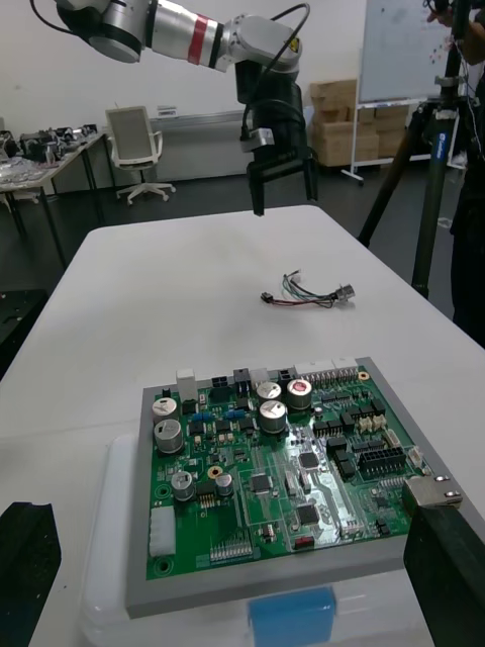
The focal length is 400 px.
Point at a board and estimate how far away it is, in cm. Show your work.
Location: (298, 488)
Edge pixels: (151, 485), (412, 440)
Apparent span = √((412 − 151)² + (485 − 440)²) = 265 px
Actual span ≈ 17.1 cm
Depth = focal length × actual span ÷ apparent span = 400 × 17.1 ÷ 265 = 25.8 cm
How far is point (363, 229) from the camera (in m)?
1.319
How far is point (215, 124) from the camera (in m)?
4.498
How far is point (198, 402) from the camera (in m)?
0.305
